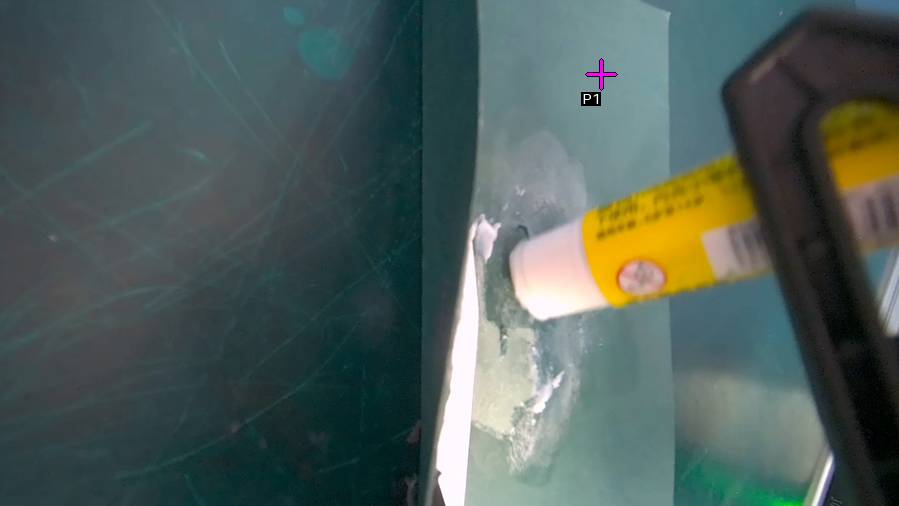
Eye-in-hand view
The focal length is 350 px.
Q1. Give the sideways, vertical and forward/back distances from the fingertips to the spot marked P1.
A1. right: 6.5 cm, up: 9.0 cm, forward: 7.8 cm

